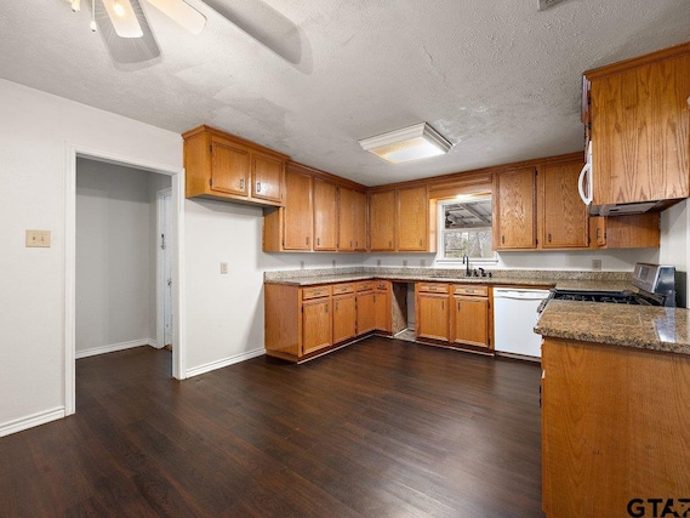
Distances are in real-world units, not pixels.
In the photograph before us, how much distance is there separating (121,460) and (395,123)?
10.2 feet

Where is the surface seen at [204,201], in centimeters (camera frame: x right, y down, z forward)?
(-147, -60, 323)

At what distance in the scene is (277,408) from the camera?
2.45 m

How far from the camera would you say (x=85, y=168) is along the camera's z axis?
3708 millimetres

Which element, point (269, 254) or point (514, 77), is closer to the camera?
point (514, 77)

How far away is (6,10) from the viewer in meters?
1.46

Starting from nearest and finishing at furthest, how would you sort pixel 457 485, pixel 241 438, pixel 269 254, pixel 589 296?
pixel 457 485, pixel 241 438, pixel 589 296, pixel 269 254

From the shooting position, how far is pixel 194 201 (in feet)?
10.3

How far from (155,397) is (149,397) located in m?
0.05

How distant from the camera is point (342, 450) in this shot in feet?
6.28

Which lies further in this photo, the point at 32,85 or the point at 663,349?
the point at 32,85

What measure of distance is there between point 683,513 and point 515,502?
0.62m

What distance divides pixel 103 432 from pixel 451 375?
9.46ft

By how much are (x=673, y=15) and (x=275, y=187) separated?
3.17 metres

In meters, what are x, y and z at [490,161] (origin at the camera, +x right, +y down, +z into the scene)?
(1.79, -1.20, 3.86)

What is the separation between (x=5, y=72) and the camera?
6.53 ft

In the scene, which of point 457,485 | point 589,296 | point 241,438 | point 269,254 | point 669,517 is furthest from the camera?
point 269,254

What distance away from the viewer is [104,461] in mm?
1809

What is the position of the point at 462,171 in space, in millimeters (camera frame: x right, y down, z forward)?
(1611, -1199, 4282)

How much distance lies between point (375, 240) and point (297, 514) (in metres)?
4.10

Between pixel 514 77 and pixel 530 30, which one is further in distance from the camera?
pixel 514 77

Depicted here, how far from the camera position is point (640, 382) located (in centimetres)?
115

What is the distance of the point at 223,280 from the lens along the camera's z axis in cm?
343
